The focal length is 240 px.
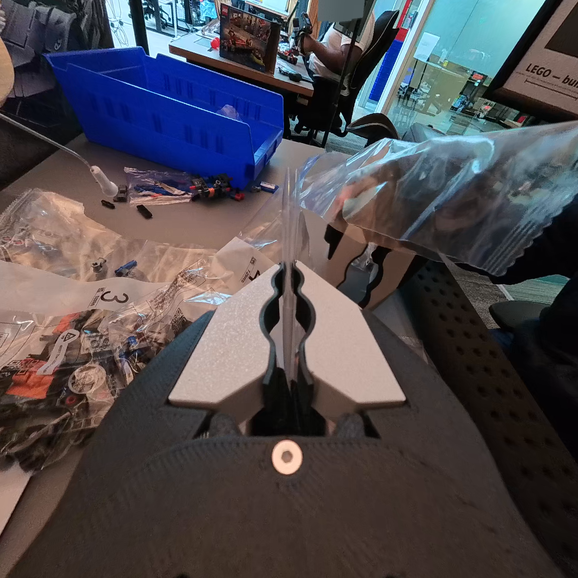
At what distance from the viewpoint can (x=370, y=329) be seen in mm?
86

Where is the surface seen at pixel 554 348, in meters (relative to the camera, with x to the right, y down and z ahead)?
(0.371, 0.082, 0.338)

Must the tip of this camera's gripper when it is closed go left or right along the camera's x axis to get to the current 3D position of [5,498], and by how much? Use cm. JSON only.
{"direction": "left", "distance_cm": 16.0}

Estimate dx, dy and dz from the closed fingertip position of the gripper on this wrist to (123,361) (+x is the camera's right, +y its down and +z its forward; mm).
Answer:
(-126, 70, 32)

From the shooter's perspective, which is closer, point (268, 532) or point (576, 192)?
point (268, 532)

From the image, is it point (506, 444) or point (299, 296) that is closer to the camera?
point (299, 296)

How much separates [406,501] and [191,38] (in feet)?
7.008

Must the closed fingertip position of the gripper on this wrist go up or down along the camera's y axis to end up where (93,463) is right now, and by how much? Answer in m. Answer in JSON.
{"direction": "down", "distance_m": 0.053}

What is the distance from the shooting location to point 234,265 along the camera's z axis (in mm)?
254

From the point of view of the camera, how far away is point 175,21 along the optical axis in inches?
155.54

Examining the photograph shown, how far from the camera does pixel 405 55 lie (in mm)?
3128

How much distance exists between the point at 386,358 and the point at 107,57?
59.5cm

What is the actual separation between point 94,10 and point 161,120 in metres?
0.264

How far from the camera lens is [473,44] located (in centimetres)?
287.9

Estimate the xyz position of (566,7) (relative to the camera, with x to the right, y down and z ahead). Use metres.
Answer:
(0.500, -0.506, 0.437)

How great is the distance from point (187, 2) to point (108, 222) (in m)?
6.098

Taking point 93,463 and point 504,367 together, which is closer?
point 93,463

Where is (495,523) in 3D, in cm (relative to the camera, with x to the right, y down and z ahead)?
(3.7, 4.2, 4.4)

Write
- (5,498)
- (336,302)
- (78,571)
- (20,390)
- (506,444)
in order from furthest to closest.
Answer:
(506,444) → (20,390) → (5,498) → (336,302) → (78,571)

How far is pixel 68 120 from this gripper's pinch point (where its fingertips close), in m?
0.479

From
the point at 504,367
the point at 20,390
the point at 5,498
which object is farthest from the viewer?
the point at 504,367

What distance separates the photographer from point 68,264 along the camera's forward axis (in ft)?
0.745

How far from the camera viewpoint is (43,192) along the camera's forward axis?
0.252 m

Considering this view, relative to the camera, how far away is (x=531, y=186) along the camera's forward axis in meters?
0.120

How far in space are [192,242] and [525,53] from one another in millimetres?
753

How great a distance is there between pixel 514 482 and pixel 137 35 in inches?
68.17

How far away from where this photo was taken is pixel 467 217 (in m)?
0.135
